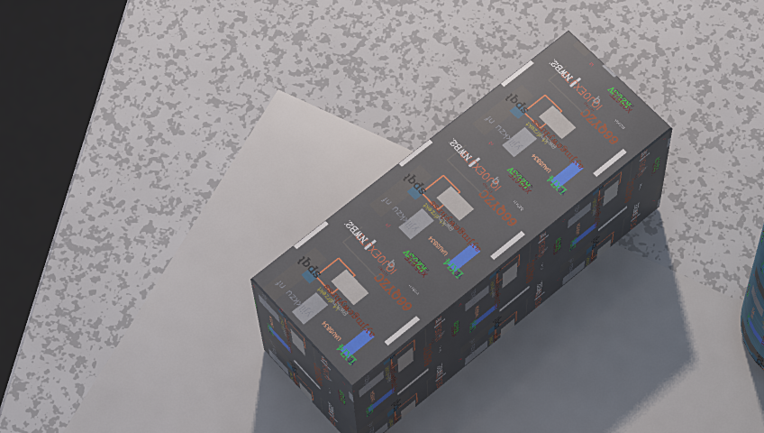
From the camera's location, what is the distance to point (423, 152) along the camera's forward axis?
1.069m

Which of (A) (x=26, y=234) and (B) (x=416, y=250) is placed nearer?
(B) (x=416, y=250)

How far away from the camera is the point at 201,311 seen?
1.127 m

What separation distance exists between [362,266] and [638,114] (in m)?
0.146

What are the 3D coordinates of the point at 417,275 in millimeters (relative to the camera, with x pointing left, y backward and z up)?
(-16, -1042, -26)

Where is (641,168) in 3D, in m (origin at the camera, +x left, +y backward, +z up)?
(-0.119, -1.082, 0.022)

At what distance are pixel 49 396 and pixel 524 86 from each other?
0.267 meters

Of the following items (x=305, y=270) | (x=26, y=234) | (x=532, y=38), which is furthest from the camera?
(x=26, y=234)

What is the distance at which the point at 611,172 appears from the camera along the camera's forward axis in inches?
41.80

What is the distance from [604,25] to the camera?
1.191 metres

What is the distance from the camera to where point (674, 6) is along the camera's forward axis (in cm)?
119.5

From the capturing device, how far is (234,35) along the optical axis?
1195 mm

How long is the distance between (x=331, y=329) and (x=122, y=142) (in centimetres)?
19.5

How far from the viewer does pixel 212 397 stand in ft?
3.633

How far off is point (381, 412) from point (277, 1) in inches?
9.61

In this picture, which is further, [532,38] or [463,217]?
[532,38]

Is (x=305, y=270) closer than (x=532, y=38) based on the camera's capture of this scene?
Yes

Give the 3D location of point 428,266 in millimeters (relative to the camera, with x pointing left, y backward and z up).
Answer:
(-21, -1044, -22)

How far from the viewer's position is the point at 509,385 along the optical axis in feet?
3.626

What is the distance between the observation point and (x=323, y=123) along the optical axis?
117.0 cm

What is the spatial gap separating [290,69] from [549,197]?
0.616 feet

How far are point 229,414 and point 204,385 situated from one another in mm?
19

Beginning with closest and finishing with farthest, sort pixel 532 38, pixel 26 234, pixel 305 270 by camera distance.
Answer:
1. pixel 305 270
2. pixel 532 38
3. pixel 26 234
